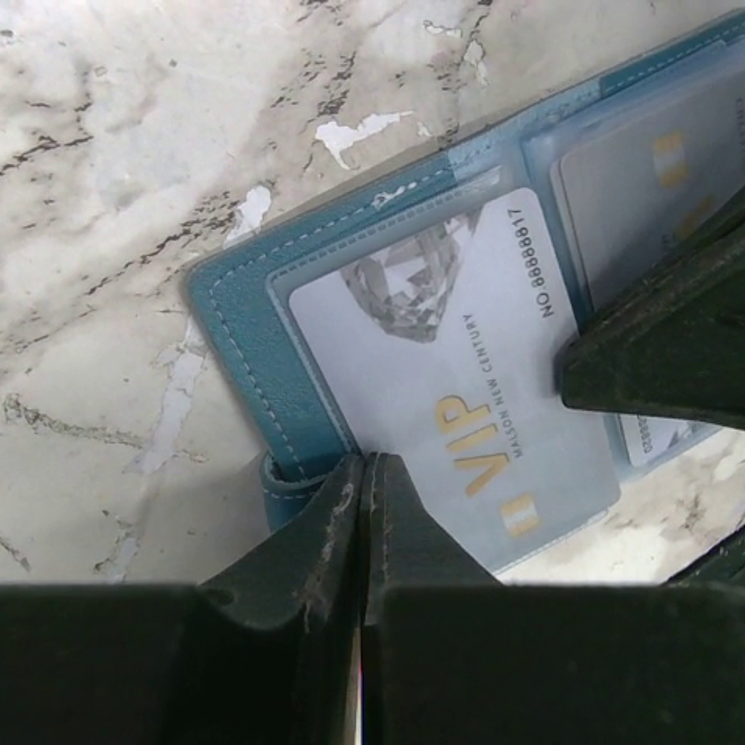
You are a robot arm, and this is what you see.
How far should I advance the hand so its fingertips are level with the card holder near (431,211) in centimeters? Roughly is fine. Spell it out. Three centimetres
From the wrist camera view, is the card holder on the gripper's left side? No
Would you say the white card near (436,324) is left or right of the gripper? Right
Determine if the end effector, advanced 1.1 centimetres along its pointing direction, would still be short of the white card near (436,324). Yes
